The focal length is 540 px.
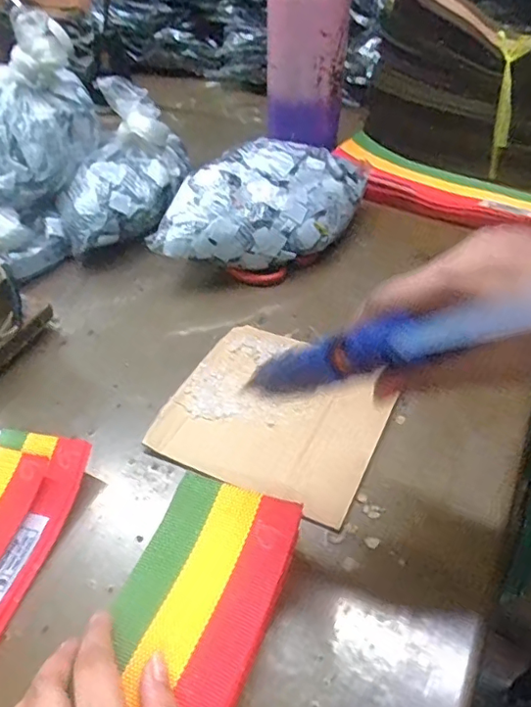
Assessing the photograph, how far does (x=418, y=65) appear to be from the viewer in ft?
2.214

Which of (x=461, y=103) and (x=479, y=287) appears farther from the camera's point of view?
(x=461, y=103)

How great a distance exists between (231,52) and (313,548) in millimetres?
881

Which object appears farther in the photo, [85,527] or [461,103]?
[461,103]

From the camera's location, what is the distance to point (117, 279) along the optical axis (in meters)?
0.566

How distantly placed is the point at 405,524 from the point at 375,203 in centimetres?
42.2

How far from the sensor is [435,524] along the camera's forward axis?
0.348m

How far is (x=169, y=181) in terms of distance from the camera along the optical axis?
61.0cm

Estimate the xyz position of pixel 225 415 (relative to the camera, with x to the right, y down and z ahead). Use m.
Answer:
(-0.031, 0.049, 0.415)

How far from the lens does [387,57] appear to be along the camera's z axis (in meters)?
0.688

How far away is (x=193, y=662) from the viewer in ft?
0.854

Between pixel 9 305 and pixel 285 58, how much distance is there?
1.391 ft

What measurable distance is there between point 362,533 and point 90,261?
1.332 ft

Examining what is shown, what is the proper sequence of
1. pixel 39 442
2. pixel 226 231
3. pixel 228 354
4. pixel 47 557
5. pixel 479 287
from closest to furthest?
pixel 479 287
pixel 47 557
pixel 39 442
pixel 228 354
pixel 226 231

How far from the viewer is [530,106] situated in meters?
0.654

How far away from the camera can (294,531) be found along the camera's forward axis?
0.993 feet

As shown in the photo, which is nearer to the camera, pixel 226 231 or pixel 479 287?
pixel 479 287

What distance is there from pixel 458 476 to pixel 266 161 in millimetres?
356

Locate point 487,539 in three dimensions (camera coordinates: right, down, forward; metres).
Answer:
(0.141, 0.118, 0.336)

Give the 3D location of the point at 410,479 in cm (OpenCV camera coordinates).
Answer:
(10.2, 8.9, 37.3)

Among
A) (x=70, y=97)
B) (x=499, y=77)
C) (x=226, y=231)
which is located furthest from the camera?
(x=499, y=77)

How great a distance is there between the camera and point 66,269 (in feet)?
1.877

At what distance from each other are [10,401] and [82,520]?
0.129 m
